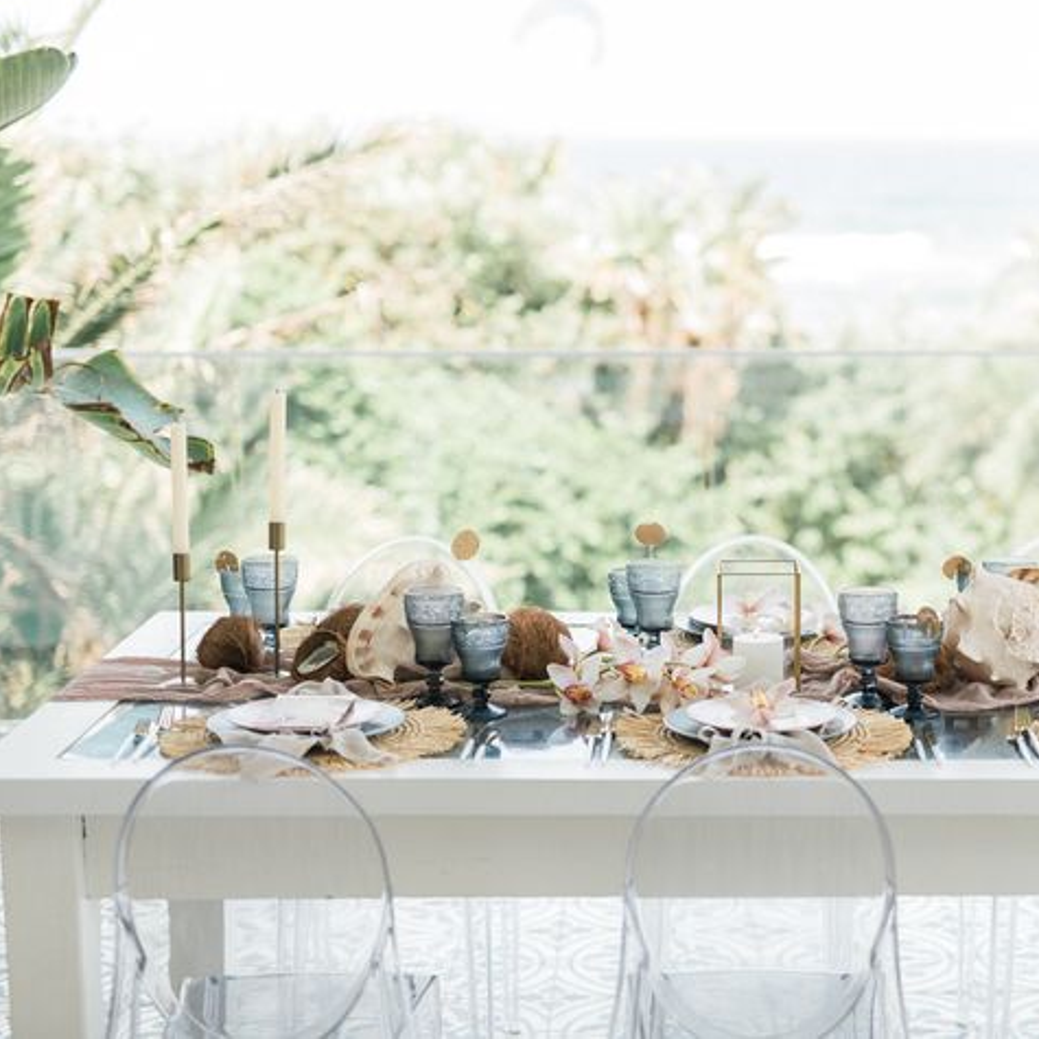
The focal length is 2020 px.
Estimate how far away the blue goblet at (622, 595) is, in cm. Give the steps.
Edge pixels: (614, 567), (630, 631)
Physical span ≈ 9.5 cm
Apparent span = sqrt((630 - 614)^2 + (631 - 567)^2) = 66 px
Distance = focal length * physical span / apparent span = 2020 * 9.5 / 66 = 290.8 cm
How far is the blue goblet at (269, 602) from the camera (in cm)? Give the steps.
Edge pixels: (274, 554), (274, 641)
Physical span ≈ 12.2 cm
Apparent span = 641 - 554 = 87 px
Distance = focal length * physical span / apparent span = 2020 * 12.2 / 87 = 283.3 cm
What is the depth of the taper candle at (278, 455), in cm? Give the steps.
Edge pixels: (278, 388), (275, 541)
Physical span ≈ 19.7 cm
Apparent span = sqrt((278 - 275)^2 + (541 - 388)^2) = 153 px
Distance = focal length * physical span / apparent span = 2020 * 19.7 / 153 = 260.1 cm
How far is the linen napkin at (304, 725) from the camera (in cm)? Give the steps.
Edge pixels: (223, 710), (394, 732)
Physical span ≈ 19.2 cm
Apparent span = sqrt((394 - 223)^2 + (732 - 710)^2) = 172 px
Distance = focal length * physical span / apparent span = 2020 * 19.2 / 172 = 225.5 cm
